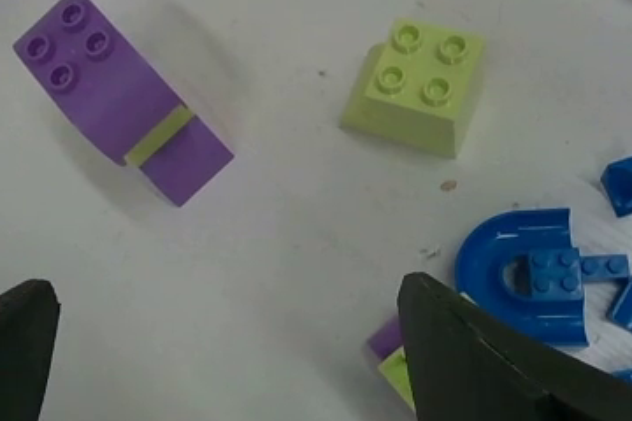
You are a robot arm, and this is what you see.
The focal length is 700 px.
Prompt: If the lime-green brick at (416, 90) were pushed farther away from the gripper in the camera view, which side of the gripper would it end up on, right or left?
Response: right

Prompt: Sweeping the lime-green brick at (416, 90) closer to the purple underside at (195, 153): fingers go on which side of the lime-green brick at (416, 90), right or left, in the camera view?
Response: right

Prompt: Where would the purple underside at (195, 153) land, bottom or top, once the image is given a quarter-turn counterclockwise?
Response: bottom

